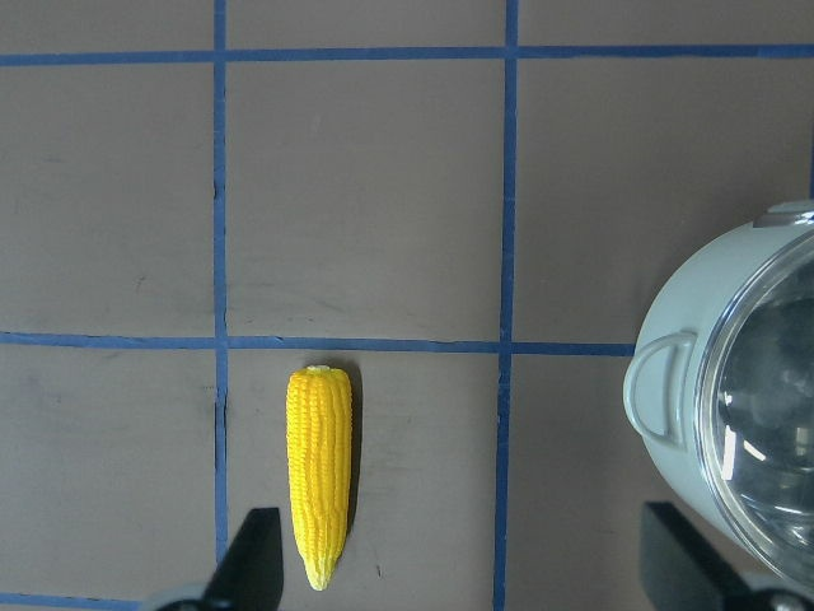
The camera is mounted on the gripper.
Left or right: which way must the jaws travel to line up with the corn at (319, 471)? Tell me briefly. Horizontally, the corn at (319, 471) is offset from the gripper to the left.
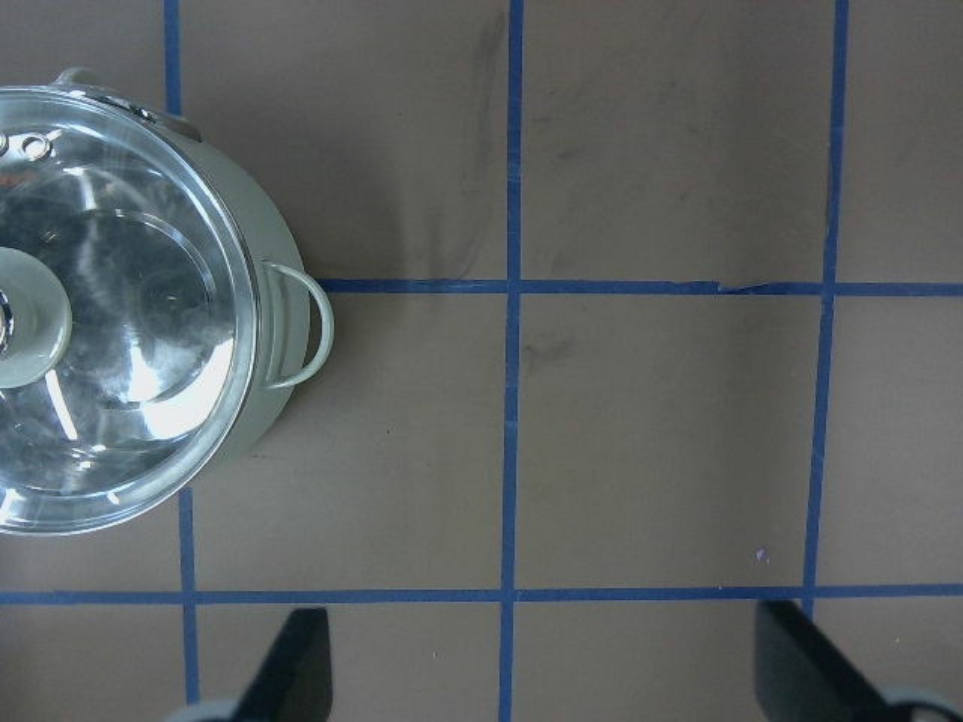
Left or right: which way must the jaws travel to line up with the lid at (121, 330)? Tell me briefly. Horizontally, the lid at (121, 330) is offset from the gripper to the left.
